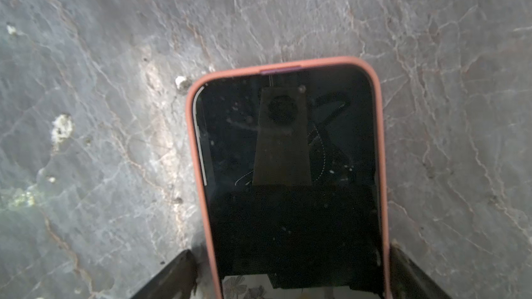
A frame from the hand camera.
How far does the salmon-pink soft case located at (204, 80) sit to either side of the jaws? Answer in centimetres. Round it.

Left by 3 centimetres

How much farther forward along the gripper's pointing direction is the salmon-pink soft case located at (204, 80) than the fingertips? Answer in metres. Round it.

0.02 metres

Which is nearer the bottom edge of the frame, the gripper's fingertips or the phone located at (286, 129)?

The gripper's fingertips

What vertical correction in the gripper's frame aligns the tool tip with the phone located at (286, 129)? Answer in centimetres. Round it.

Up by 5 centimetres

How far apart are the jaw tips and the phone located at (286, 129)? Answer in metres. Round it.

0.06 metres

